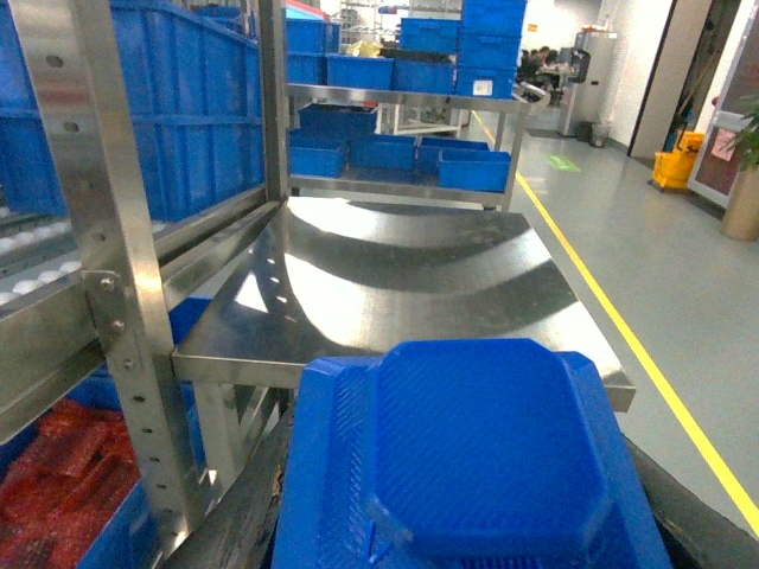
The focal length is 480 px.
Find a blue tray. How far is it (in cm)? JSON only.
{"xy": [418, 473], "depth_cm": 6.2}
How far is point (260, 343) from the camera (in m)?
0.584
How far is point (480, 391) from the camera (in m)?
0.069
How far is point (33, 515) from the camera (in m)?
0.764
